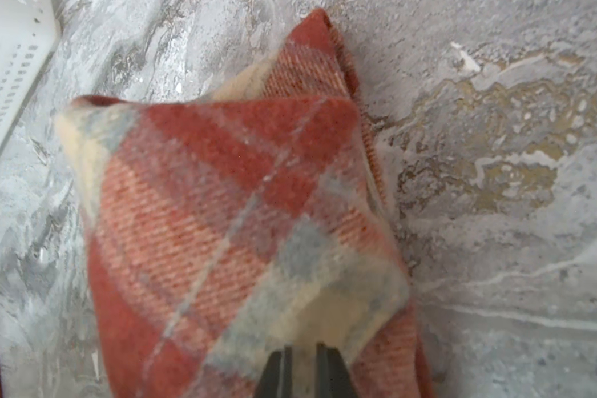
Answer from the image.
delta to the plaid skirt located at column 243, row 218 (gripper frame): left 0.02 meters / up 0.02 meters / forward 0.03 meters
